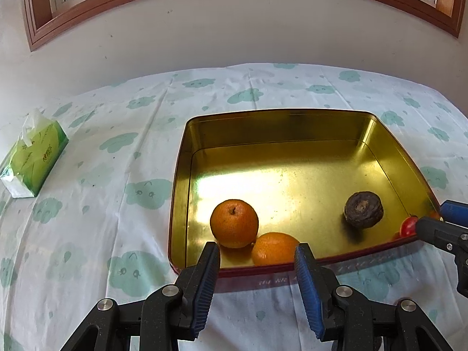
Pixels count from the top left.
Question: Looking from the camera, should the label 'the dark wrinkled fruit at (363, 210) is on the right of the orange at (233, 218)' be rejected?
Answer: no

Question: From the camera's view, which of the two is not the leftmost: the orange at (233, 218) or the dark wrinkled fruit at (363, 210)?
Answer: the dark wrinkled fruit

